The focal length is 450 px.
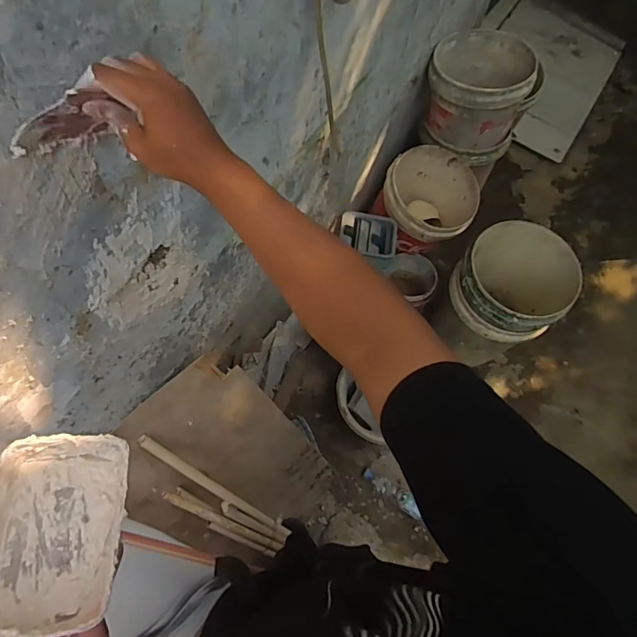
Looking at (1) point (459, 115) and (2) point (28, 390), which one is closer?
(2) point (28, 390)

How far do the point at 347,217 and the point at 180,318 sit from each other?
0.790m

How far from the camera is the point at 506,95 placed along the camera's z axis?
4.598 ft

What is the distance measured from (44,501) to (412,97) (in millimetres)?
1595

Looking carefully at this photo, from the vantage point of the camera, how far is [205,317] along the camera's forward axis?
100.9 centimetres

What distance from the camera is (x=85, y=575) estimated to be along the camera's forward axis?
430 millimetres

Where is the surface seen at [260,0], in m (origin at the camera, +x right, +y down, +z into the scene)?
(-0.077, -0.424, 0.598)

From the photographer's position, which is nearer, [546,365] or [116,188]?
[116,188]

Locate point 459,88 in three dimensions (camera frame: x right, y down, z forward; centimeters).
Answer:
(43.7, -71.4, 139.6)

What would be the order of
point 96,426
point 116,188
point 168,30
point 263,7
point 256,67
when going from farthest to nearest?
1. point 96,426
2. point 256,67
3. point 263,7
4. point 116,188
5. point 168,30

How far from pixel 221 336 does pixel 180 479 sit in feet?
1.192

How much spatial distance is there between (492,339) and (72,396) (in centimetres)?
116.0

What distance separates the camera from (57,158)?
0.458 metres

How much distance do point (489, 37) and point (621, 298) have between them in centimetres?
122.2

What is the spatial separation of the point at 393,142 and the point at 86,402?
137.5cm

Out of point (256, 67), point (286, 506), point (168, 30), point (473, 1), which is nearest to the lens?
point (168, 30)

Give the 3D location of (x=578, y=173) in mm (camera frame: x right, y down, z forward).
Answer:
(1317, -733, 2270)

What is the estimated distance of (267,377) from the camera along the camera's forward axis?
1.500 metres

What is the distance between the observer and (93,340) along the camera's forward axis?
68.7 cm

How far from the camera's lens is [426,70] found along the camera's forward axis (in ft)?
4.919

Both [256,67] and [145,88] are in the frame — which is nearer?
[145,88]

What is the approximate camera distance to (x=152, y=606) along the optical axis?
1.210m

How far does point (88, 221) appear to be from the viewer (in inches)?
21.36
